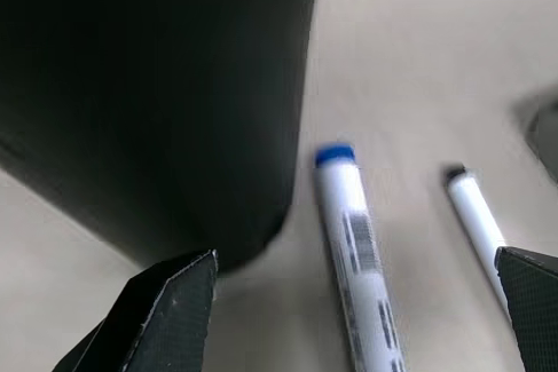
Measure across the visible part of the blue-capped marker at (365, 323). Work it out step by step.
Actual size ≈ 1.3 cm
Edges: (347, 327), (392, 318)
Size in pixels = √((392 - 347)² + (327 - 318)²) = 46 px
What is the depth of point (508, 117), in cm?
16.7
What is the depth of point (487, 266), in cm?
14.1
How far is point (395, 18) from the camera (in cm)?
18.5
